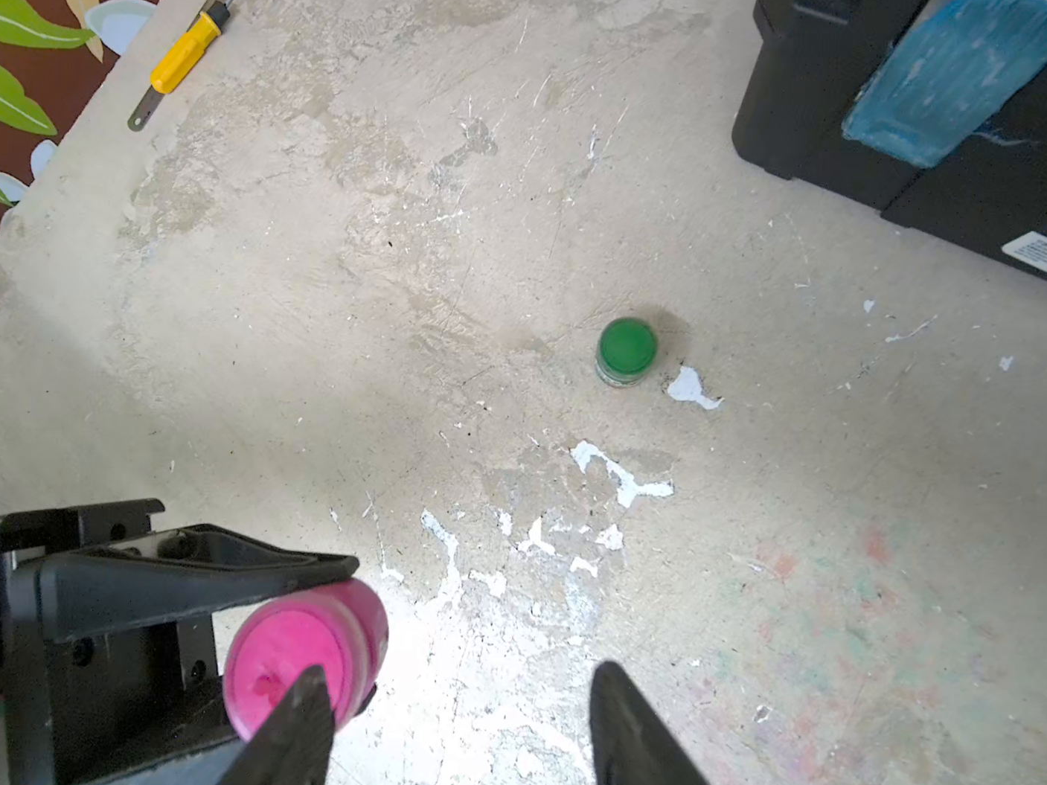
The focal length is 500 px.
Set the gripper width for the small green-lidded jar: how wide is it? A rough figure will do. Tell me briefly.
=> Close to 3 centimeters.
